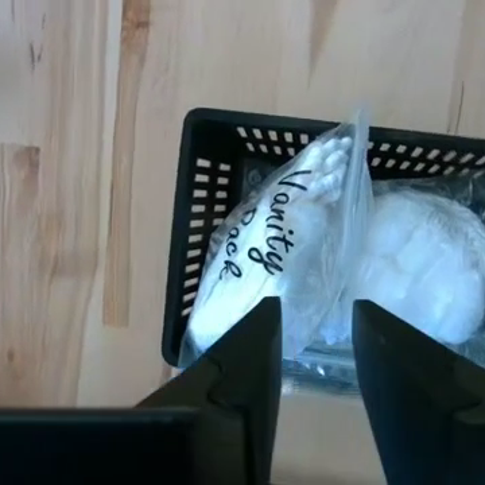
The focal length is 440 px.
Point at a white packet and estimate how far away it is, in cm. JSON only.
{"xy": [286, 241], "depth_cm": 16.0}
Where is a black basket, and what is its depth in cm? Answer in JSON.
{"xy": [235, 142], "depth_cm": 19.8}
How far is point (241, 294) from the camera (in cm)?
15.9
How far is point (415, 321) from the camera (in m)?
0.17
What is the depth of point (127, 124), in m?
0.24
